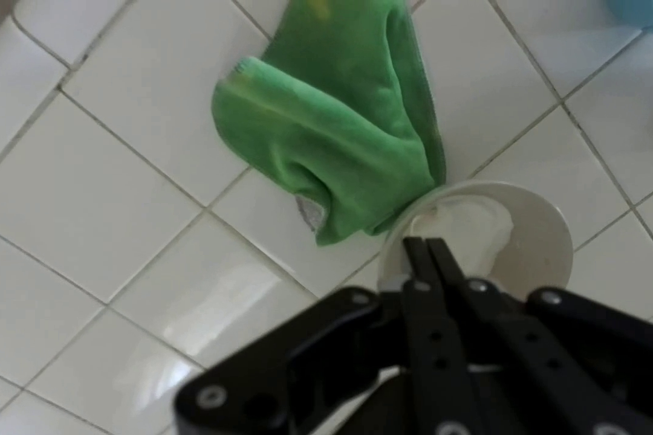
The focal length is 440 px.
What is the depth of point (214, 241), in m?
0.318
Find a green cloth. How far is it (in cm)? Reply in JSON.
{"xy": [324, 115], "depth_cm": 25.2}
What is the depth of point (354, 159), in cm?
26.7
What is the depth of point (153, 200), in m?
0.300
